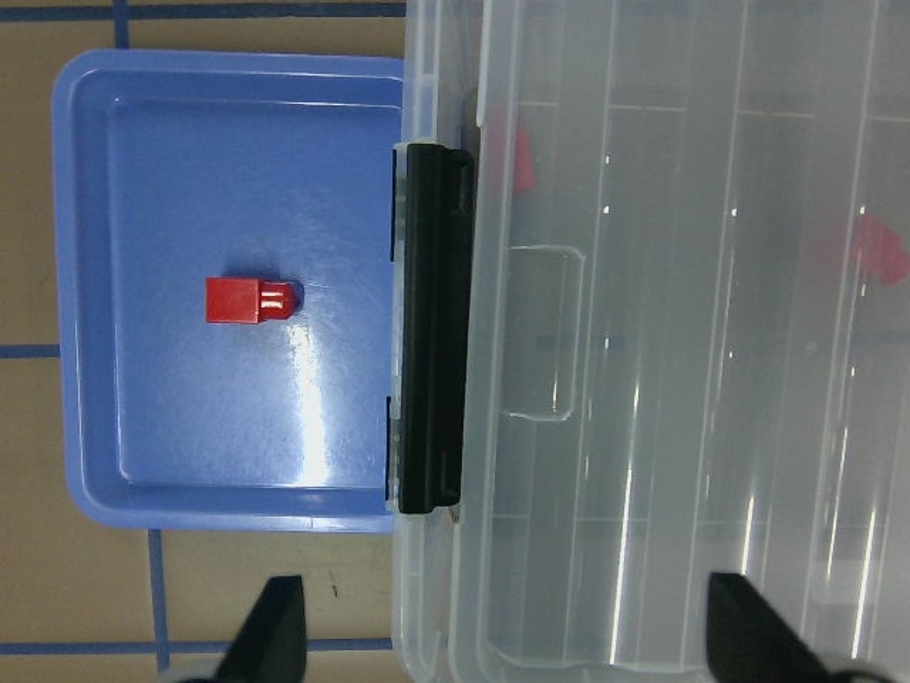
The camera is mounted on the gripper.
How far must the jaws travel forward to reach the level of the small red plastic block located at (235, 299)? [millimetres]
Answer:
297 millimetres or so.
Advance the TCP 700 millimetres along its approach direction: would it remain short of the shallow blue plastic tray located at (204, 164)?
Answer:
No.
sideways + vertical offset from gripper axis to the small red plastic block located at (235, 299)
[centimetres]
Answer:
The in-plane displacement from the gripper axis to the small red plastic block located at (235, 299) amounts to 16.5 centimetres left and 5.7 centimetres up.
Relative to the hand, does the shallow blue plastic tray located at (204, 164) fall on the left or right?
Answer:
Left for the shallow blue plastic tray located at (204, 164).
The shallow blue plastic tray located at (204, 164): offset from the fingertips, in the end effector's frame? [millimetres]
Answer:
The hand-frame displacement from the fingertips to the shallow blue plastic tray located at (204, 164) is 195 millimetres left, 153 millimetres up and 328 millimetres forward.
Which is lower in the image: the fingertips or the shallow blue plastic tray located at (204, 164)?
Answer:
The fingertips are lower in the image.
